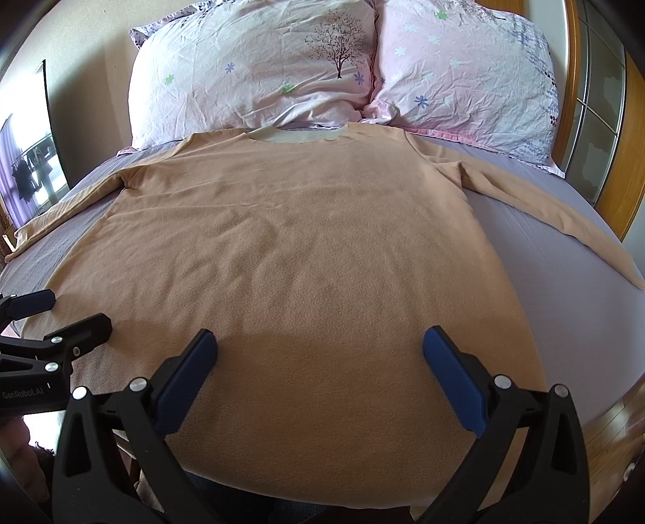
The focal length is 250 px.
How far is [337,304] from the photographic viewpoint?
0.129m

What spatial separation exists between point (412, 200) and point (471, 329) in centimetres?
12.8

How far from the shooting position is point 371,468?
7.1 centimetres

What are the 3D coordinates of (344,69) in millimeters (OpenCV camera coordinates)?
(40, -337, 330)

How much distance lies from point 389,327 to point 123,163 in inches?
21.87

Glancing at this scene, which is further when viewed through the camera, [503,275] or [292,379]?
[503,275]

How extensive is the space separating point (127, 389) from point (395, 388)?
107 mm

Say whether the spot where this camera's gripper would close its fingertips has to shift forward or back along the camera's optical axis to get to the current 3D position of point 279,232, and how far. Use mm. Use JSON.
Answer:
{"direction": "forward", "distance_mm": 41}

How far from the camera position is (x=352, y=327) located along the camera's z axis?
119 millimetres

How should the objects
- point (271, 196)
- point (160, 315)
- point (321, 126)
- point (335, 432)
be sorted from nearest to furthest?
point (335, 432) < point (160, 315) < point (271, 196) < point (321, 126)

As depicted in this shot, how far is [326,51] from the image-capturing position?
0.303 m

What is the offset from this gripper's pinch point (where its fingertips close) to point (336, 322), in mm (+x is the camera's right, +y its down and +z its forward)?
(6, -8, -8)

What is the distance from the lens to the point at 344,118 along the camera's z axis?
370mm

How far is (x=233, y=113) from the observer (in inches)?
13.83

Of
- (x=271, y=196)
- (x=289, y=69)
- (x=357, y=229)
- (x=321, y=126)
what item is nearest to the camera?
(x=357, y=229)

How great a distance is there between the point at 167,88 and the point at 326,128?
0.324 meters

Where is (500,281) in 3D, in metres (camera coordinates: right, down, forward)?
(0.119, 0.012, 0.133)

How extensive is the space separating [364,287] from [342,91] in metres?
0.384

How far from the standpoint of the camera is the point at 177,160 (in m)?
0.277

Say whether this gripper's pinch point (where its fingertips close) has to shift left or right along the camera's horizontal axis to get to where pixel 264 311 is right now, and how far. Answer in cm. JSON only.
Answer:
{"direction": "left", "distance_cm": 3.1}

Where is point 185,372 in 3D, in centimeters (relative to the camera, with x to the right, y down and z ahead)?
(-5.0, 4.0, 7.5)

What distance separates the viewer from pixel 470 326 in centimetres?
11.4

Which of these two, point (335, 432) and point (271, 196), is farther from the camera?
point (271, 196)

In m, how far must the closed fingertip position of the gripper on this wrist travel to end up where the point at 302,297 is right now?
0.022

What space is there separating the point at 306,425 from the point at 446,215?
0.599 ft

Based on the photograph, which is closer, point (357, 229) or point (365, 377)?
point (365, 377)

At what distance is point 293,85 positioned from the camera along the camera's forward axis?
33.0 cm
